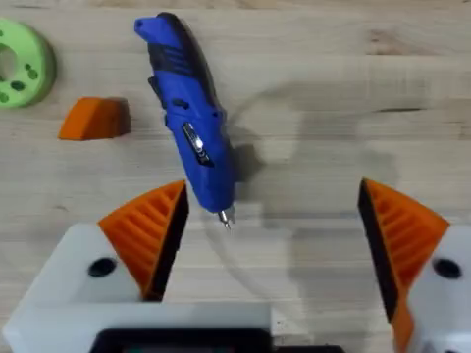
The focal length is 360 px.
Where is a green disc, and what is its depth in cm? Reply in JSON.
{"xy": [4, 62], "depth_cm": 37.2}
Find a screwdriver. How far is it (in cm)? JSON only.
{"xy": [190, 124], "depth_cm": 34.7}
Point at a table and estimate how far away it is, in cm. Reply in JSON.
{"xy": [418, 79], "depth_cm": 38.9}
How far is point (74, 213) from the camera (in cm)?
39.6
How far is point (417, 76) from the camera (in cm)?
38.9
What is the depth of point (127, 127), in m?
0.39
